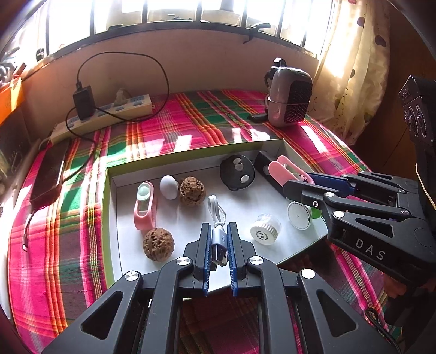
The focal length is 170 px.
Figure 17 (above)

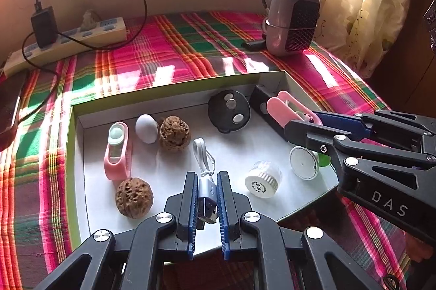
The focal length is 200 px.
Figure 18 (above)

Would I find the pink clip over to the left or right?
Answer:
Left
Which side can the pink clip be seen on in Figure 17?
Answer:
Left
